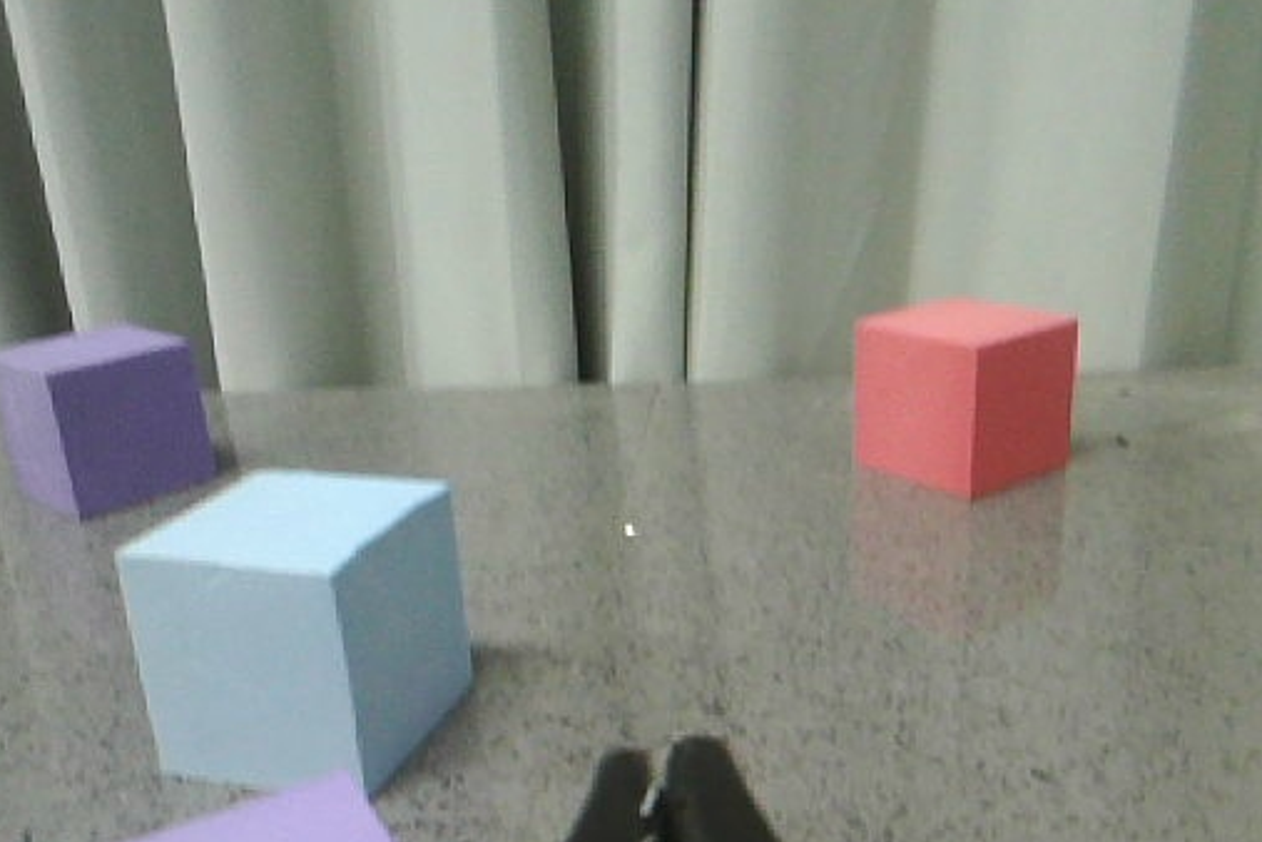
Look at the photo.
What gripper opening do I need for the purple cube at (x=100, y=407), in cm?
My estimate is 7.9 cm.

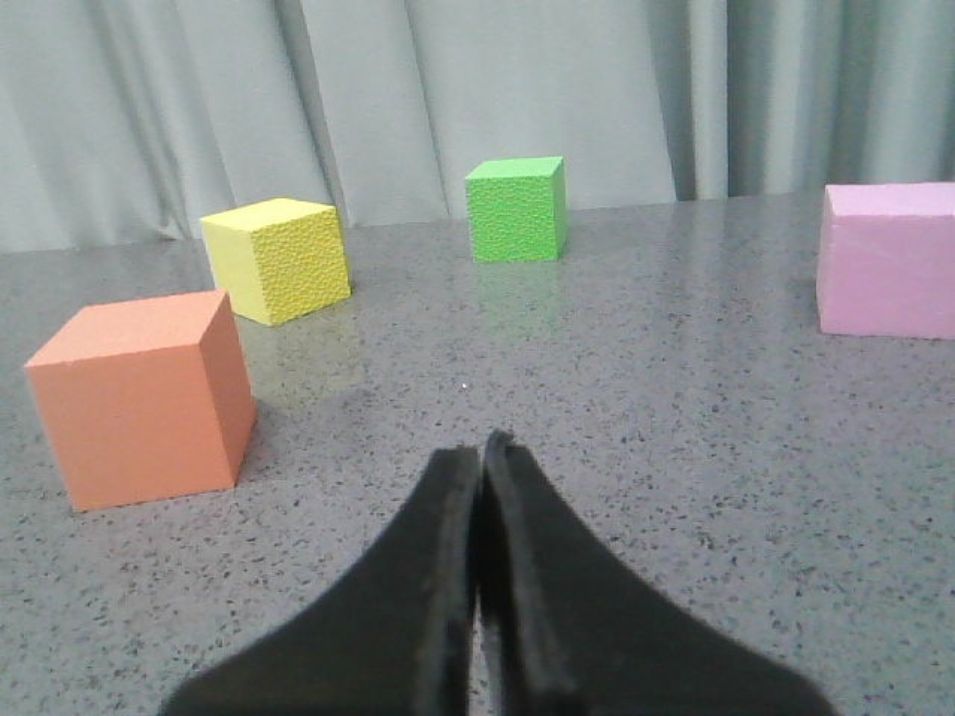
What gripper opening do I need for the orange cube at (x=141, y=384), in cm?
My estimate is 8.0 cm.

